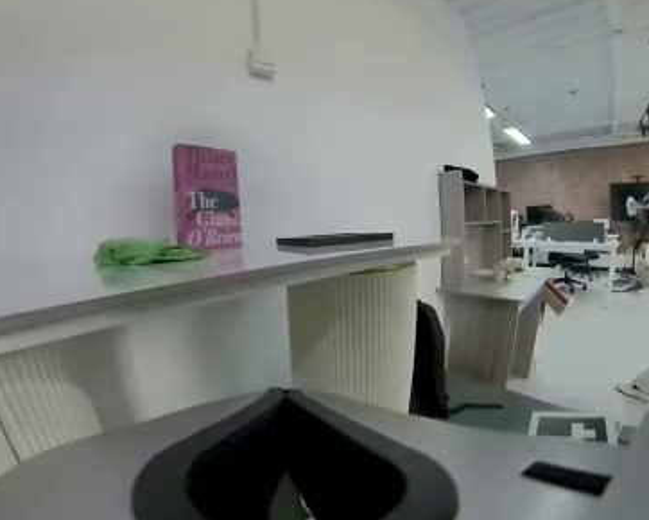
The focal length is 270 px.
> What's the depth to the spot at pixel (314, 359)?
515 millimeters
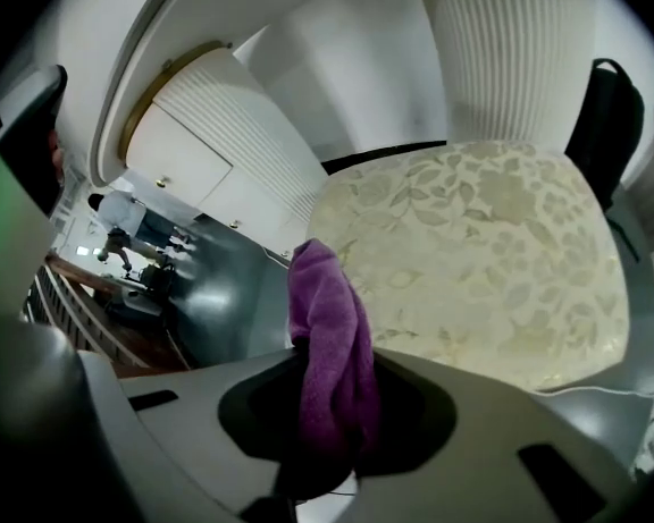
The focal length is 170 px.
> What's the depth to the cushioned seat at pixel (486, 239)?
105 millimeters
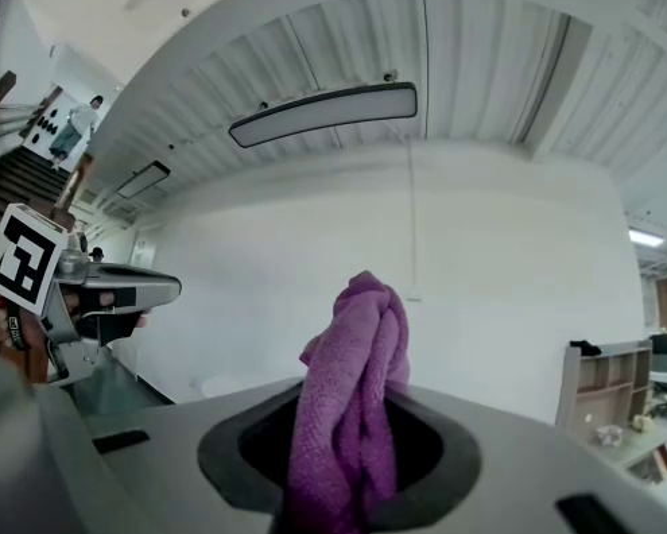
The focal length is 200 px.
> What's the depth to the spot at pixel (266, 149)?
1682 millimeters
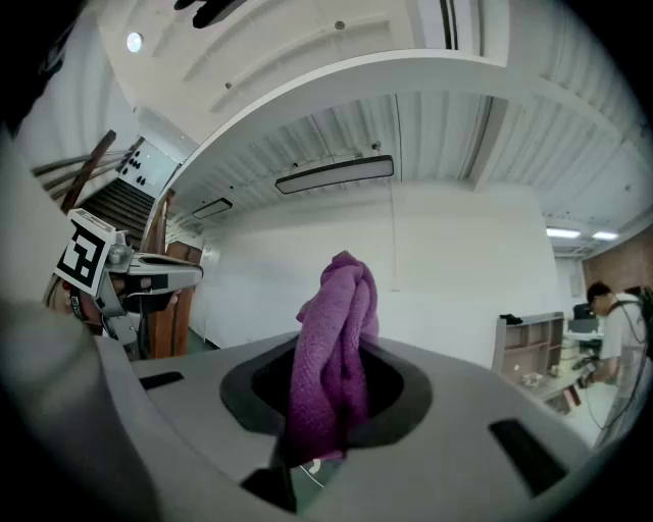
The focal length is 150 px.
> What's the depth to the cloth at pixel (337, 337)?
86 millimeters
